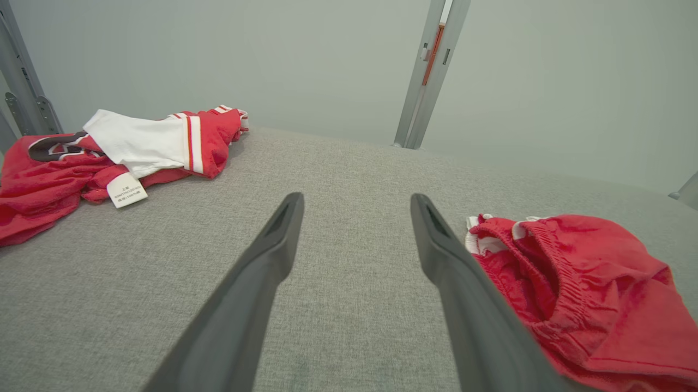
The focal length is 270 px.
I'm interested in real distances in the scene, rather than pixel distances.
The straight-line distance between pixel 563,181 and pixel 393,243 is 14.6 inches.
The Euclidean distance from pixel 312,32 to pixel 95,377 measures 26.0 inches.
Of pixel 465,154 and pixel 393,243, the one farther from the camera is pixel 465,154.
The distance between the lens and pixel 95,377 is 5.4 inches.
